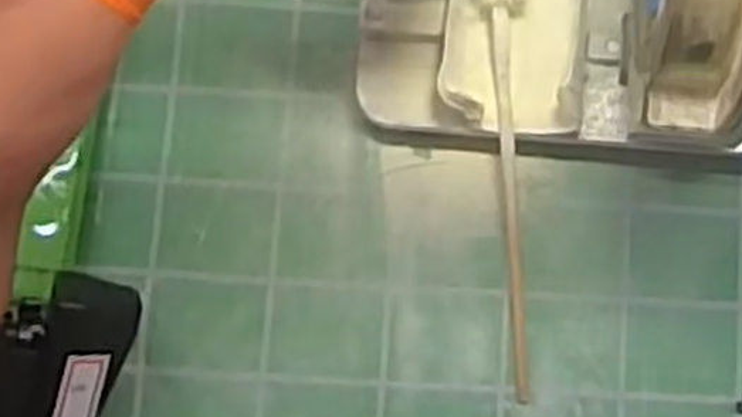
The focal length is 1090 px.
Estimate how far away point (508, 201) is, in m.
0.427
